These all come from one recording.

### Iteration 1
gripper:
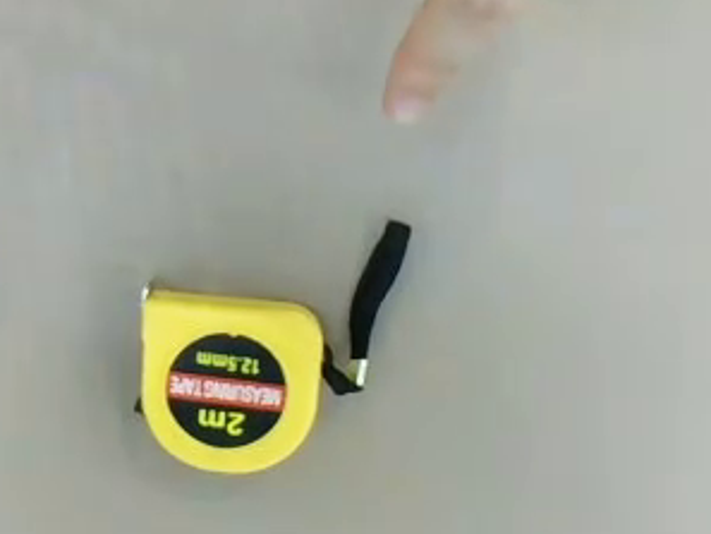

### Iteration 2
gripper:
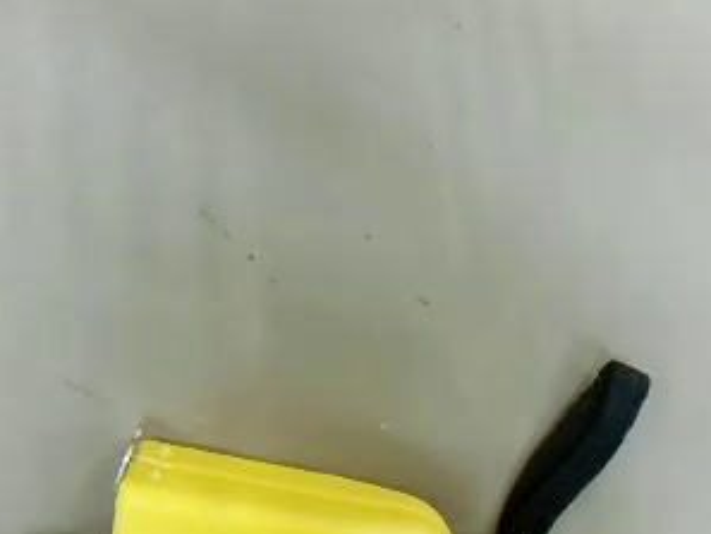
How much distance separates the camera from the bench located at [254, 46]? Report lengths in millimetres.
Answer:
131
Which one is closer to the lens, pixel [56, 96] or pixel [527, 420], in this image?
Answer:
pixel [56, 96]

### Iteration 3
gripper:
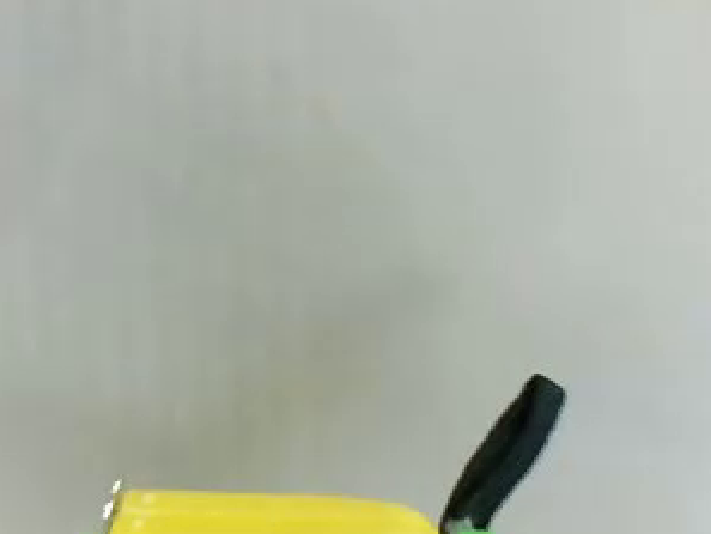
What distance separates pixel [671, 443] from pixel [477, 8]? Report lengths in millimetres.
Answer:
156
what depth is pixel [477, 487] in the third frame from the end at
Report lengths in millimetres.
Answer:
313
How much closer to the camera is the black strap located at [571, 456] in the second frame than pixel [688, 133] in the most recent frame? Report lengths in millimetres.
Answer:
104
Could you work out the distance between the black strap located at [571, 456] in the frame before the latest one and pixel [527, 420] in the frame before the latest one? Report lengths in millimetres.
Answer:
10
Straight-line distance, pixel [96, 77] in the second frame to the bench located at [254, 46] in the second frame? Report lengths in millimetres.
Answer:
25
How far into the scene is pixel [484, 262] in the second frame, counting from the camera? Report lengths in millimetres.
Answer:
143
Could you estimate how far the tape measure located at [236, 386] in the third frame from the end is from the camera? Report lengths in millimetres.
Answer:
275
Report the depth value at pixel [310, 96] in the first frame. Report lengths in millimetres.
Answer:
283
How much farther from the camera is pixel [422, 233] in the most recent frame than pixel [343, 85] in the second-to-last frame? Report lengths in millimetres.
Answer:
112
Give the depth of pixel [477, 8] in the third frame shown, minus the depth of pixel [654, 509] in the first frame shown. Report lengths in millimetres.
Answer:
-92
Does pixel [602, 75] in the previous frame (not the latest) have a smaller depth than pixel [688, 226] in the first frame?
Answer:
Yes.
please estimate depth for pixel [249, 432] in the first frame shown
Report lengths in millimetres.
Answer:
278
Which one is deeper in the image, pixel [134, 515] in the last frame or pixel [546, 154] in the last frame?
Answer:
pixel [546, 154] in the last frame
